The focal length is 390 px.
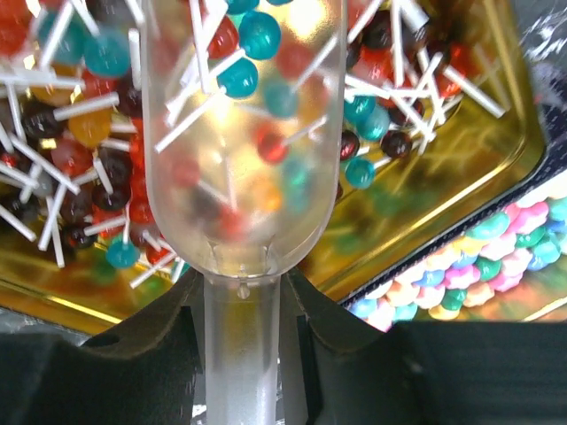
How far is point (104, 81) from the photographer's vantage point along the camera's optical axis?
0.400 feet

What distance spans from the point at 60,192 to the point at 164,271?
2.69 inches

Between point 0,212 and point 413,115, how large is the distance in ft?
0.556

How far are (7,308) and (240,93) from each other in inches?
4.07

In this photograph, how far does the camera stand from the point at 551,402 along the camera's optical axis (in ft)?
0.104

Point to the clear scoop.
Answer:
(245,177)

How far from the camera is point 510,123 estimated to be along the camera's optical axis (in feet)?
0.511

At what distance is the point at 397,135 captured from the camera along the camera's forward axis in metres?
0.172

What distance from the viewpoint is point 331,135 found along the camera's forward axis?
116 millimetres

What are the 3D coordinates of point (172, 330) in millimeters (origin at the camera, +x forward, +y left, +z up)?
(77, 23, -24)

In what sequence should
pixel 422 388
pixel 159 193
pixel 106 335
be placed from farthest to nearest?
pixel 159 193
pixel 106 335
pixel 422 388

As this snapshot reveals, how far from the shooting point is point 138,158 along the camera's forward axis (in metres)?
0.146

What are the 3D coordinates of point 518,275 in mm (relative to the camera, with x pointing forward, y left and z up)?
(286, -166, -45)

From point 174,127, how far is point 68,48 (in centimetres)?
4.3

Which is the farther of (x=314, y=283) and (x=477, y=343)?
(x=314, y=283)

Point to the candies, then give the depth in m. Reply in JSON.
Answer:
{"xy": [89, 124], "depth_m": 0.129}

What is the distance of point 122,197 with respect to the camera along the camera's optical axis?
0.151 metres

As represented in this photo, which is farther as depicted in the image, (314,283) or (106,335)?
(314,283)

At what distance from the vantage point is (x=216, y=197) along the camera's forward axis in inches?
4.37
